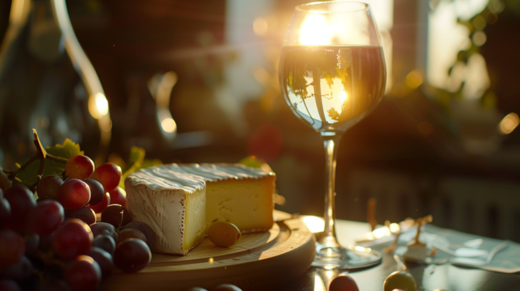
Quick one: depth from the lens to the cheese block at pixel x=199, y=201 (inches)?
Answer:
about 20.5 inches
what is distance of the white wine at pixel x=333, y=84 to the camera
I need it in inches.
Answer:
about 20.4 inches
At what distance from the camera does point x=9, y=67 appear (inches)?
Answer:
about 24.2 inches
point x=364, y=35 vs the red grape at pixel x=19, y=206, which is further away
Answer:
point x=364, y=35
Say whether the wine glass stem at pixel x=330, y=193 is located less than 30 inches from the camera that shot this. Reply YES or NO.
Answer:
YES
